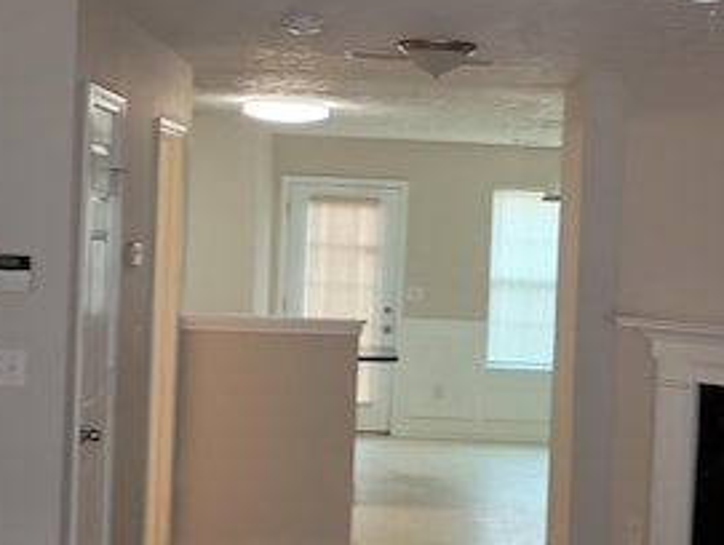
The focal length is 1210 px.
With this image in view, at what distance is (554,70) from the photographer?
523 centimetres

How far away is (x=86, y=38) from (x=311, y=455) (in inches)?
103

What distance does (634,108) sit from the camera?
5237 millimetres

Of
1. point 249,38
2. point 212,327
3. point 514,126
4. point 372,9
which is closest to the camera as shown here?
point 372,9

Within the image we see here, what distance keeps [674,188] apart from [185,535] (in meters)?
2.85

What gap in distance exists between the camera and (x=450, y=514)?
7.19 m

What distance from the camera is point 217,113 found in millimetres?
8604

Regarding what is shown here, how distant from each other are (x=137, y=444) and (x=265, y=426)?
3.39 feet

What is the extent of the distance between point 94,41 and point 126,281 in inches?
39.9

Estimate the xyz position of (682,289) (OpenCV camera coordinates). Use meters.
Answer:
(1.38, 0.07, 5.13)

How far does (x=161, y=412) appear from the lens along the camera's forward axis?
570cm

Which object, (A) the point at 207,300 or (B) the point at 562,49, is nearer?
(B) the point at 562,49

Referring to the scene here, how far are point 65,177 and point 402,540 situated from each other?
11.1 ft

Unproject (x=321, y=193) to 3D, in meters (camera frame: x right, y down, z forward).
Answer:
(-0.31, -0.63, 9.69)

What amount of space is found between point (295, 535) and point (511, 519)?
5.46 ft

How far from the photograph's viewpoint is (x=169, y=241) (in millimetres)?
5667

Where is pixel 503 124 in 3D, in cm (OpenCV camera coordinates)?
(93, -97, 789)

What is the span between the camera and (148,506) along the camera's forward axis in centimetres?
557

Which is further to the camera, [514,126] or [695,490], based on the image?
[514,126]

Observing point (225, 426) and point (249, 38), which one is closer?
point (249, 38)

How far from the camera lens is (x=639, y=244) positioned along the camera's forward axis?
5252 millimetres

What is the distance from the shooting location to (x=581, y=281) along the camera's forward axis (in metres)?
5.35

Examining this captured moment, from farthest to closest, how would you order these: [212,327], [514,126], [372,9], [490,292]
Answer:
[490,292], [514,126], [212,327], [372,9]
